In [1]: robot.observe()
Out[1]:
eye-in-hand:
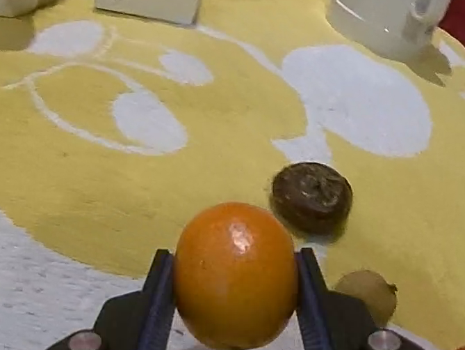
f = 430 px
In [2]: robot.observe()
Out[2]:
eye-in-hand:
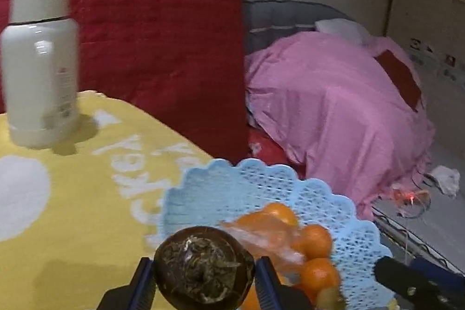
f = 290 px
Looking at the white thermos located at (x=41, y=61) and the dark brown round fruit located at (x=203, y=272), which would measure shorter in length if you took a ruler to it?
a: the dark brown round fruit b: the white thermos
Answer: a
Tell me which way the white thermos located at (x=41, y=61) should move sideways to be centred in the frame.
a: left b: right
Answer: b
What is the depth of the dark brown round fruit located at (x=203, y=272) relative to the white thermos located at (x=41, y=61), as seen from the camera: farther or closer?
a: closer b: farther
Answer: a
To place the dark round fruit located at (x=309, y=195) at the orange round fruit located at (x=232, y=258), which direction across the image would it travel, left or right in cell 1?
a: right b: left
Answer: b
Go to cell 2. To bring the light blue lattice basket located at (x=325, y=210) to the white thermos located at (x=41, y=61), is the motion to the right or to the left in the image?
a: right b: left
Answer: b
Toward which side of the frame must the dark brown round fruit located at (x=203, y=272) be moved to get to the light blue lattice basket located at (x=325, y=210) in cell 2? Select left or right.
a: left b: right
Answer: b
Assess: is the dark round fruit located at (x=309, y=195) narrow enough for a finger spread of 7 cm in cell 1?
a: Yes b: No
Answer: a
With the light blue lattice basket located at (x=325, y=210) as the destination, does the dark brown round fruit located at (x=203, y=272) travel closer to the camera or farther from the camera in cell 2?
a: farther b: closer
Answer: a
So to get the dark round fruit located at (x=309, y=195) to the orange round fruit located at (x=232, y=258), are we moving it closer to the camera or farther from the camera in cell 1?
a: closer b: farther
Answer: a
